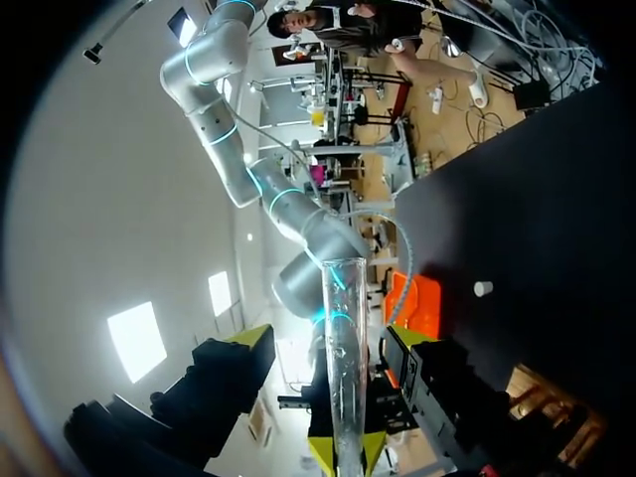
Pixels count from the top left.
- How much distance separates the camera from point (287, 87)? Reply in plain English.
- The depth of point (287, 87) is 438 cm.
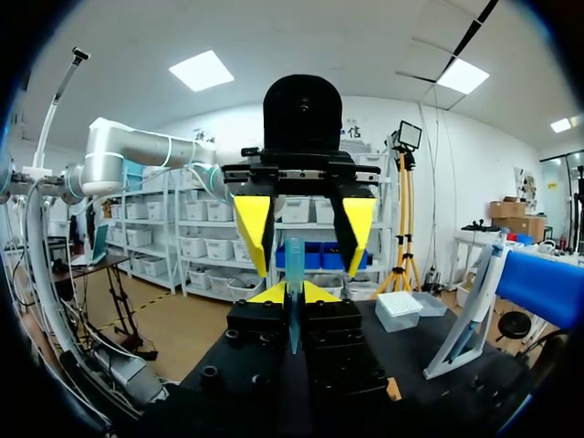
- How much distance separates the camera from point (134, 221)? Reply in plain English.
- The depth of point (134, 221) is 207 cm.
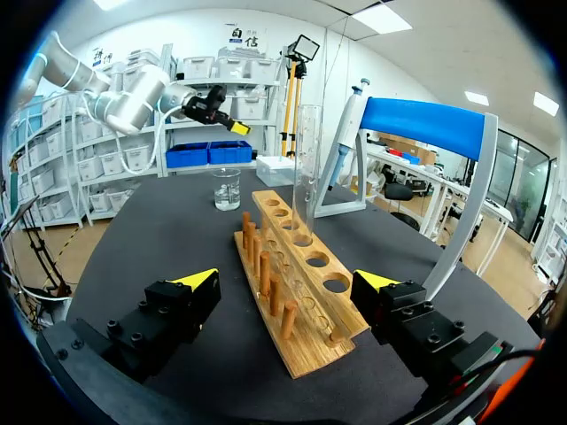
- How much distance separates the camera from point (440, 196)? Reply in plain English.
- The depth of point (440, 196) is 135 cm.
